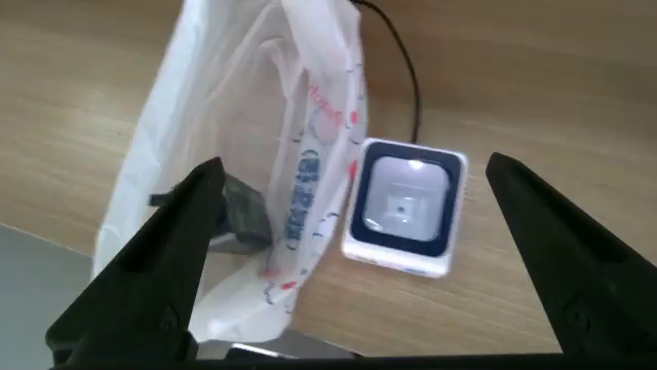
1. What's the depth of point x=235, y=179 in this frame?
12.1 in
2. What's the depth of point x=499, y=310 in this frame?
12.3 in
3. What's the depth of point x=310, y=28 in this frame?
13.3 in
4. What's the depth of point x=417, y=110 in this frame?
14.9 in
